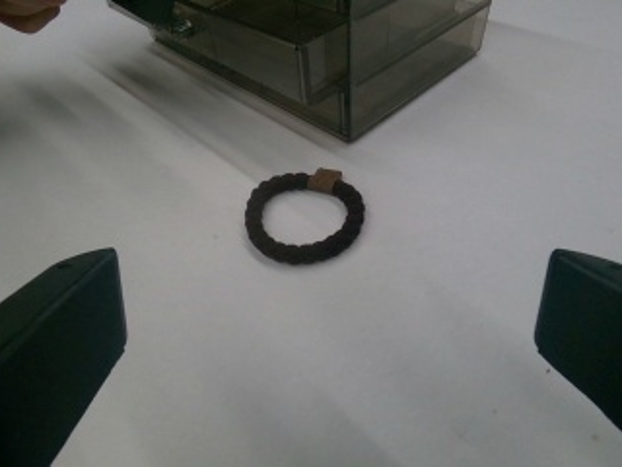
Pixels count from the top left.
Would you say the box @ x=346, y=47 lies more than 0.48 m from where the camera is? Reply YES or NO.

NO

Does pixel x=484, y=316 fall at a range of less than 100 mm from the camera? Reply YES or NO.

NO

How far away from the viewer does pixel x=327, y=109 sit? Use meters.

0.24 m

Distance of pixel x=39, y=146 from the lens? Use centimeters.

27 cm

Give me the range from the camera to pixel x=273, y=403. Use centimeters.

15 cm

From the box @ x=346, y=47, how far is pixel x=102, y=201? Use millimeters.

155 mm

